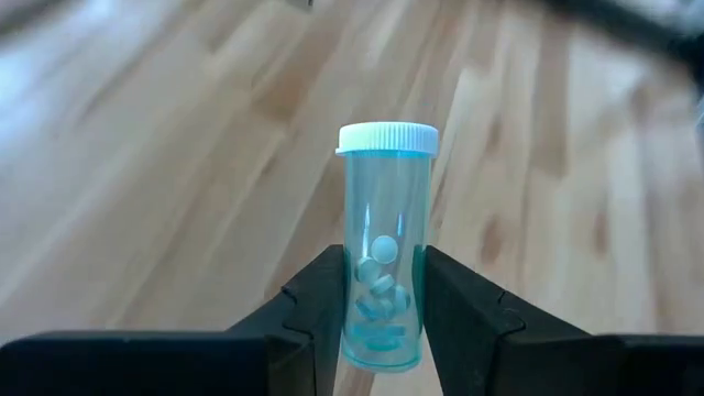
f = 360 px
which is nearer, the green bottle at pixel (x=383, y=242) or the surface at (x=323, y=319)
Closer: the surface at (x=323, y=319)
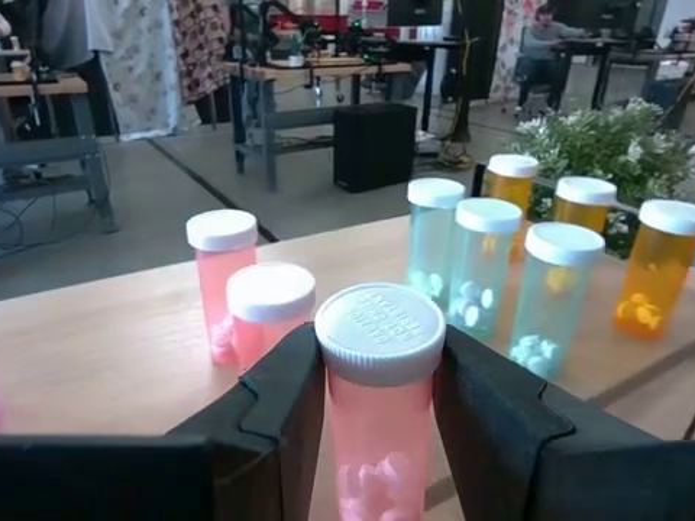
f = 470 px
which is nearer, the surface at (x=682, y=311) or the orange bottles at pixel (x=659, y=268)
Closer: the orange bottles at pixel (x=659, y=268)
